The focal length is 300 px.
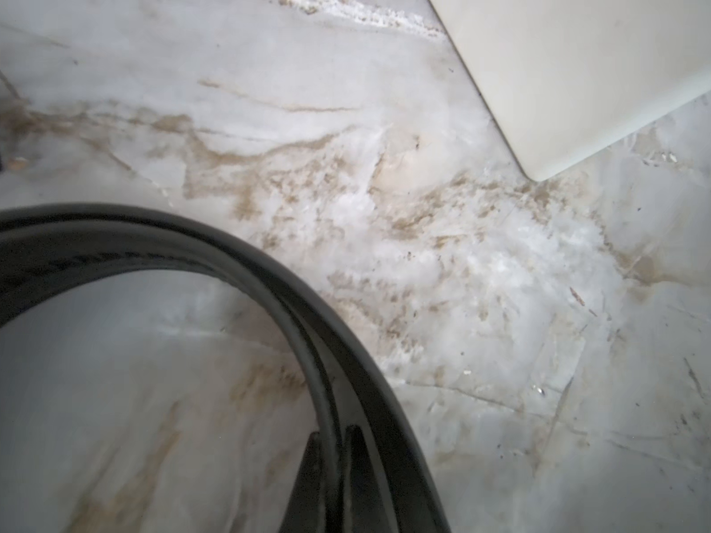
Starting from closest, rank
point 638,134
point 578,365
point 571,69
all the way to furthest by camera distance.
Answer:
1. point 571,69
2. point 578,365
3. point 638,134

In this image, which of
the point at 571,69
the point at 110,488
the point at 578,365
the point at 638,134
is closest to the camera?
the point at 110,488

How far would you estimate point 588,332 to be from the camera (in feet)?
0.445

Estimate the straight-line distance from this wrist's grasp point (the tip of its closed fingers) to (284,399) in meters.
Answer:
0.018

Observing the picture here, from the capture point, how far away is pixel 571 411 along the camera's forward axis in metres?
0.126

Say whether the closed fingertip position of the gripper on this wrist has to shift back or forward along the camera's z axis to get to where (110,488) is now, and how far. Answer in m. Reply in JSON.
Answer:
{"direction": "back", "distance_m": 0.018}

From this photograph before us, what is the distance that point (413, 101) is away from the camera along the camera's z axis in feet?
0.432

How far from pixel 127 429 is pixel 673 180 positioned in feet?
0.834

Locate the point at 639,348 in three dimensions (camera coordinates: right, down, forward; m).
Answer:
(0.121, 0.033, 0.142)

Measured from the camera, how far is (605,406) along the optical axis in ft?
0.430

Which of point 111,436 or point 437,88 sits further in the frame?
point 437,88

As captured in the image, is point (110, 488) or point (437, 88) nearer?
point (110, 488)

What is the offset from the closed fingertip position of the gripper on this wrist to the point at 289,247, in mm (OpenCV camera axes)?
(-13, -60, 11)

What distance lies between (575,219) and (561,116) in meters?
0.047

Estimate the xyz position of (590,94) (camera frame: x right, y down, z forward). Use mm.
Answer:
(76, -53, 109)

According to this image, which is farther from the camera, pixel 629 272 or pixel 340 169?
pixel 629 272

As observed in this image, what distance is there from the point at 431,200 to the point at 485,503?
0.105 metres

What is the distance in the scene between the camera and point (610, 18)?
98 millimetres

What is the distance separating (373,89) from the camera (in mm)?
127

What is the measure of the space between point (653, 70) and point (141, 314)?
16.2cm

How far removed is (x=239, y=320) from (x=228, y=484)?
0.151 ft

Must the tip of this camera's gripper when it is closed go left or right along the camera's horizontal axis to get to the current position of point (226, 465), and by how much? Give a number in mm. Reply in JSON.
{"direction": "left", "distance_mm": 29}

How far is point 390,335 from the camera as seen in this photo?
0.109 m

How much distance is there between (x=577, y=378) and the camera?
13.0 cm

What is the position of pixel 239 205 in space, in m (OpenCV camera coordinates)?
(-0.041, -0.020, 0.101)

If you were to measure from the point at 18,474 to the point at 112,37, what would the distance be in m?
0.131

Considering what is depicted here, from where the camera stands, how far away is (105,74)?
0.096 metres
